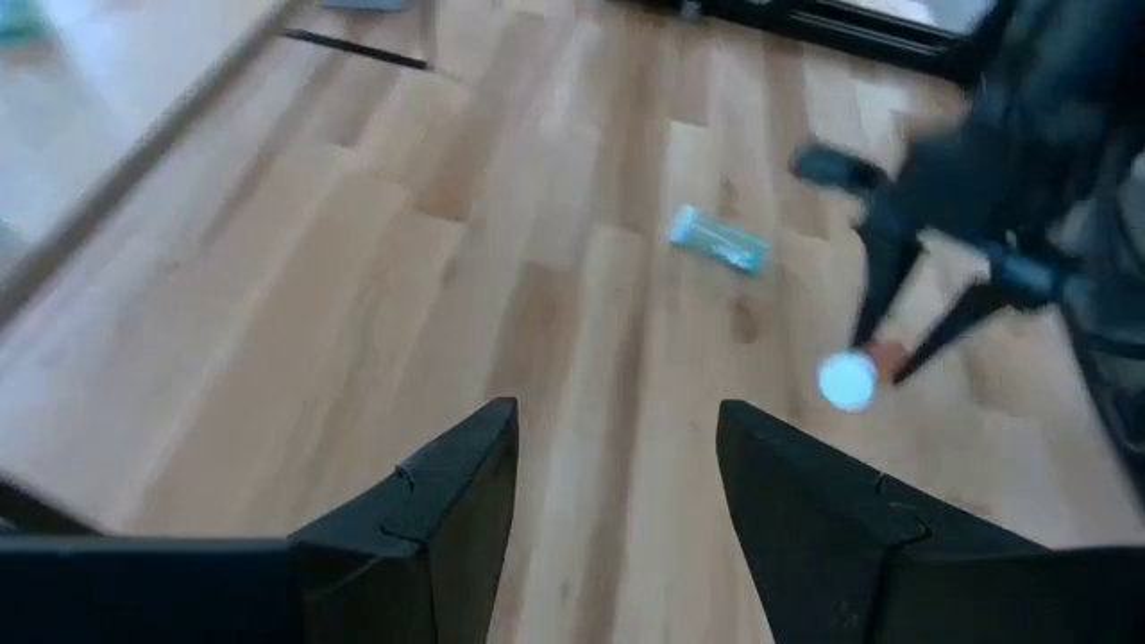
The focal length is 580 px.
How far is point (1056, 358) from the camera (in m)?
0.412
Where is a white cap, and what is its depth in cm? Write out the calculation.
Location: (848, 374)
Endpoints: (848, 353), (848, 412)
Size in pixels = 412 - 353 = 59 px
Real size ≈ 3.7 cm
Depth = focal length · real size / size in pixels = 580 · 3.7 / 59 = 36.4 cm
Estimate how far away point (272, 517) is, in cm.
26.4
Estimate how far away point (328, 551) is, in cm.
3.7
